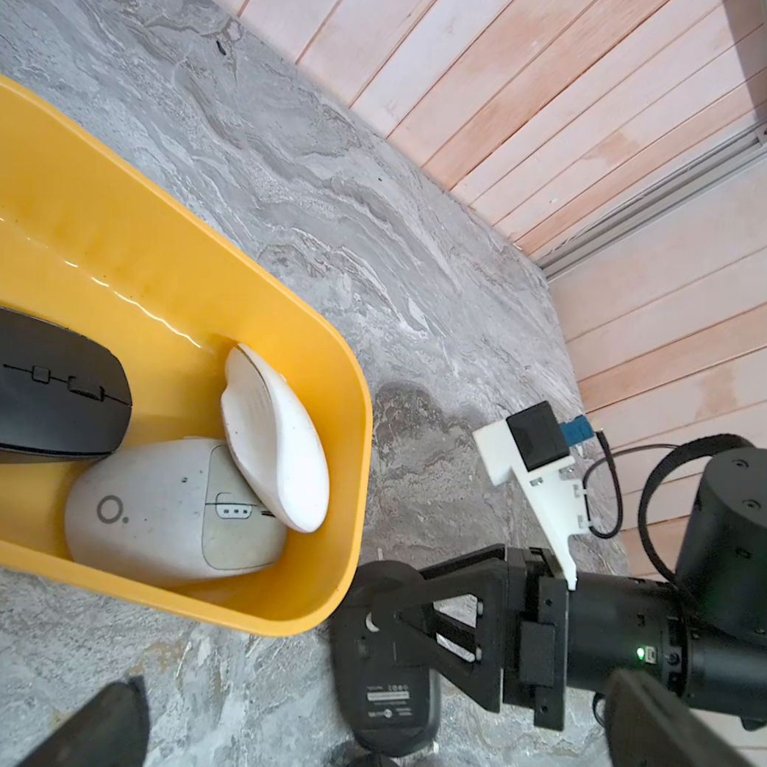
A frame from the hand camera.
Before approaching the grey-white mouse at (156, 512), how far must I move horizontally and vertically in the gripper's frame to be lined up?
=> It's 9.4 cm left and 4.3 cm down.
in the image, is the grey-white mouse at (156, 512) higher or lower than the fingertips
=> In the image, the grey-white mouse at (156, 512) appears higher than the fingertips.
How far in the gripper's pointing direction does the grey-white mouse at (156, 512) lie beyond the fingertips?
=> Approx. 10.9 cm.
